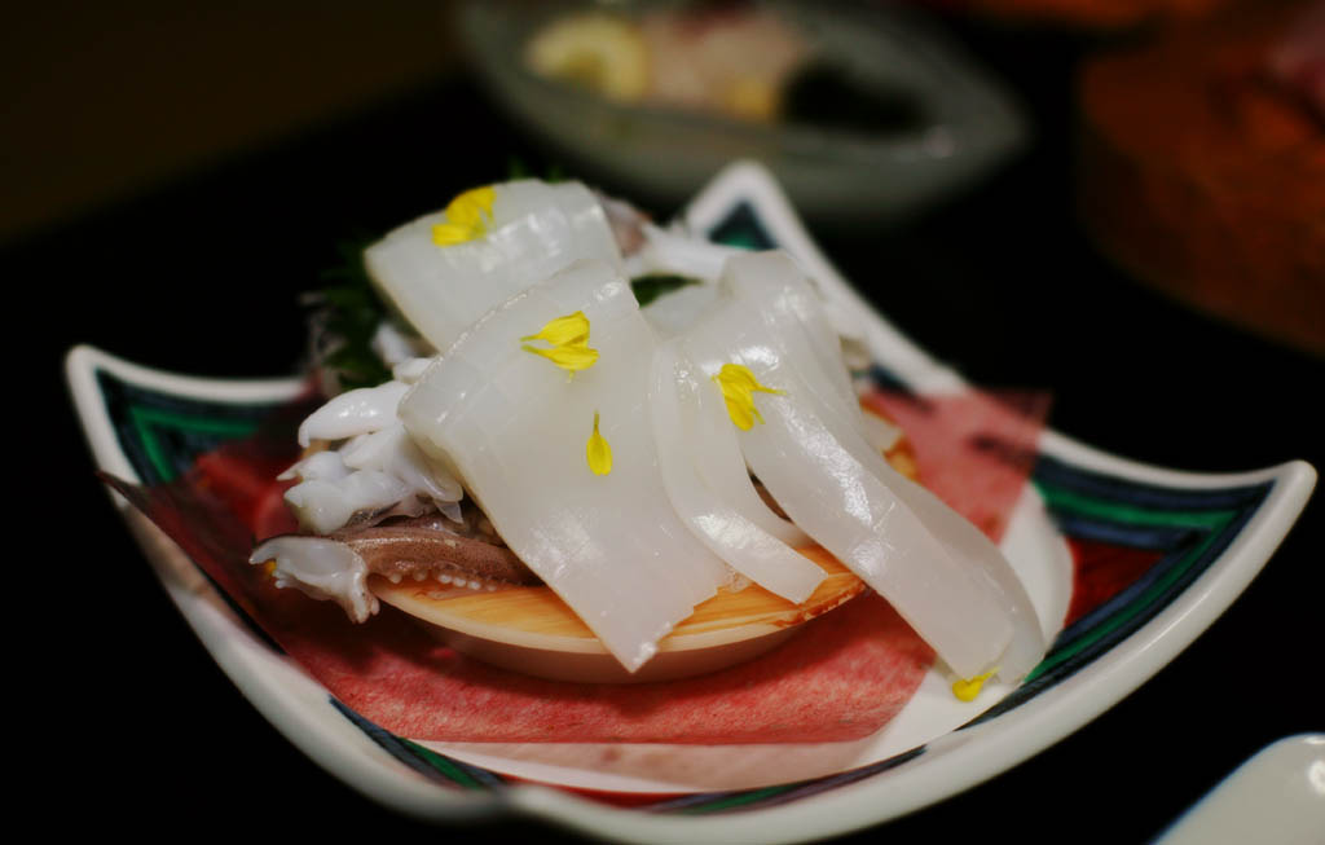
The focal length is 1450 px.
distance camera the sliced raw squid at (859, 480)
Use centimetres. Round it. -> 21 cm
